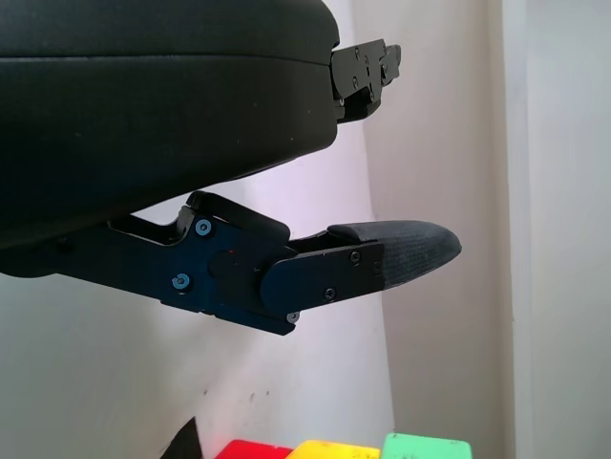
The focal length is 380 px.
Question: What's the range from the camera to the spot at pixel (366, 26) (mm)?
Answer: approximately 396 mm

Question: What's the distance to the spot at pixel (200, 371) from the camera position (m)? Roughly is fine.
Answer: approximately 0.19 m

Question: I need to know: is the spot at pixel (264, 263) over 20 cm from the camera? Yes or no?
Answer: no

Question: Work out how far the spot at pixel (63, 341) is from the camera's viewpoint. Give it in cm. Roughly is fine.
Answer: approximately 13 cm

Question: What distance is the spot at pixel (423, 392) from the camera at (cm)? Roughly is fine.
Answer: approximately 48 cm

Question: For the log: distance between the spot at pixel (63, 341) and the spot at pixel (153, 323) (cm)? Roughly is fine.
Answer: approximately 4 cm

